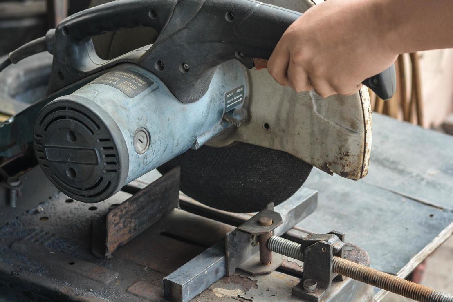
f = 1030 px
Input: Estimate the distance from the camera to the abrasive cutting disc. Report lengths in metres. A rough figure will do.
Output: Roughly 1.3 meters.
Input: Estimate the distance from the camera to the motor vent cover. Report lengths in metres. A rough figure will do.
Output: Roughly 1.2 meters.
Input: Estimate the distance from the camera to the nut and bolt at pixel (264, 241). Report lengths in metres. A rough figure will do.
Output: Roughly 1.3 meters.
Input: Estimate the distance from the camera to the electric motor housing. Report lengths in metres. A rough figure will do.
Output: Roughly 1.1 meters.
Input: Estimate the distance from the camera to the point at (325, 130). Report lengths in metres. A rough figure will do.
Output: Roughly 1.2 meters.
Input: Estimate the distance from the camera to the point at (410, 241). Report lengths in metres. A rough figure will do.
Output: Roughly 1.5 meters.
